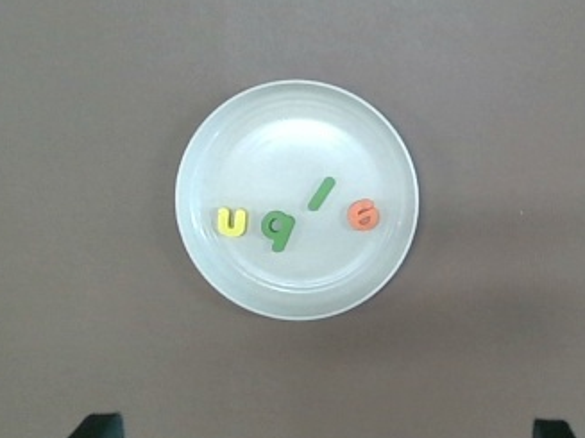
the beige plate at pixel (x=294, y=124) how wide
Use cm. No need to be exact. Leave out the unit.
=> 20
